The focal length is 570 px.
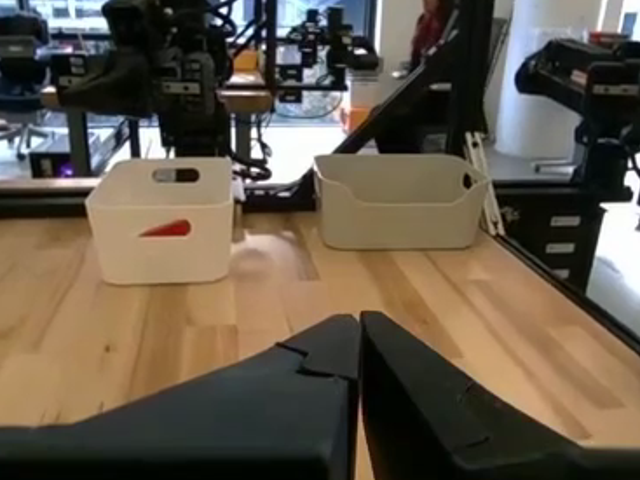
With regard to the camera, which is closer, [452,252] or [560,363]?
[560,363]

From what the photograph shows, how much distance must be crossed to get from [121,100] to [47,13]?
3674 mm

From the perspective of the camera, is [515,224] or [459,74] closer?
[459,74]

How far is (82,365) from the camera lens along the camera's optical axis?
421 mm

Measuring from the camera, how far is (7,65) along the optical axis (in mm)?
3280

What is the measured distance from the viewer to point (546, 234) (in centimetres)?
85.9

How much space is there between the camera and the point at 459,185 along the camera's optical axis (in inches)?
29.88

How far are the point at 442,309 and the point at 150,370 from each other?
268mm

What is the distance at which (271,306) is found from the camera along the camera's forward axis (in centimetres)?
52.4

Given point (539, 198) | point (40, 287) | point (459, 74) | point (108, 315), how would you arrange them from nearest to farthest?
1. point (108, 315)
2. point (40, 287)
3. point (459, 74)
4. point (539, 198)

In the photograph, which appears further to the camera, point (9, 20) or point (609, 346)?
point (9, 20)

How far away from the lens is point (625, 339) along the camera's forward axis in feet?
1.60

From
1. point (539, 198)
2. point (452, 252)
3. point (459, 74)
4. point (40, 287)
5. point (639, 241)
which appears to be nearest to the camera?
point (40, 287)

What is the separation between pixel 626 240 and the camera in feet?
10.48

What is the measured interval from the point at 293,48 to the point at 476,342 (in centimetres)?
231.7

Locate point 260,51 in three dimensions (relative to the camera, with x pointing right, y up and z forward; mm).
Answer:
(-257, 810, 2419)

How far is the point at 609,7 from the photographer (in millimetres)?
4004

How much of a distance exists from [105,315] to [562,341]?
15.61 inches

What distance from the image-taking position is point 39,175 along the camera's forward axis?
254.9 centimetres

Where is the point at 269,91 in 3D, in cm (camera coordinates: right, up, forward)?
(-18.5, 53.7, 204.1)

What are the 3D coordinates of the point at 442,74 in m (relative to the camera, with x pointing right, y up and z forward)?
(0.164, 0.223, 0.764)

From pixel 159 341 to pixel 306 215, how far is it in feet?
1.13

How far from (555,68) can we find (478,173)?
0.31m
